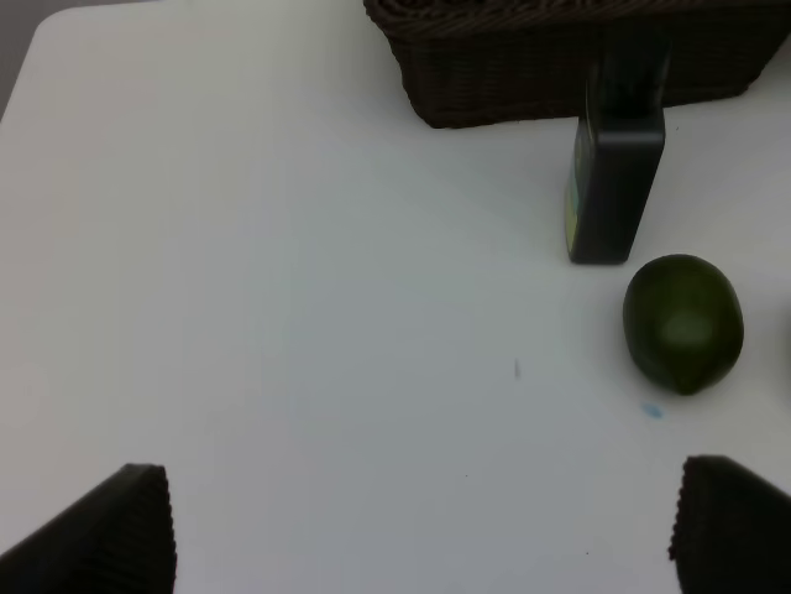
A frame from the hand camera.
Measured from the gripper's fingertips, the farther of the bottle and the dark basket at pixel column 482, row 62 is the dark basket.
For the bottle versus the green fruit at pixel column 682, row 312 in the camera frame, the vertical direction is up.
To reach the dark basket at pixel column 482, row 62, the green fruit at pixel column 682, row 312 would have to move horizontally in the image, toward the left.
